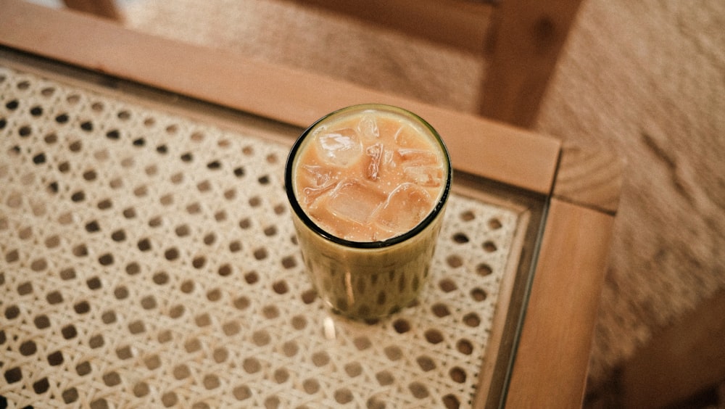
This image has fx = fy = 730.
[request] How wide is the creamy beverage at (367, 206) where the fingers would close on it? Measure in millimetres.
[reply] 81 millimetres.
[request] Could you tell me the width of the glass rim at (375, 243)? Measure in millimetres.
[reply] 84 millimetres.
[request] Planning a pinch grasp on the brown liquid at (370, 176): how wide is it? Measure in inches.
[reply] 3.1 inches.
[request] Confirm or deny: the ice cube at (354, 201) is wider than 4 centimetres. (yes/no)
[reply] No.
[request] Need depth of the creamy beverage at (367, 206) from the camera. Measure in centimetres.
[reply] 38.1 centimetres.
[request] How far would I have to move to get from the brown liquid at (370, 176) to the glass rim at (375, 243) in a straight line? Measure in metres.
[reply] 0.046 metres.
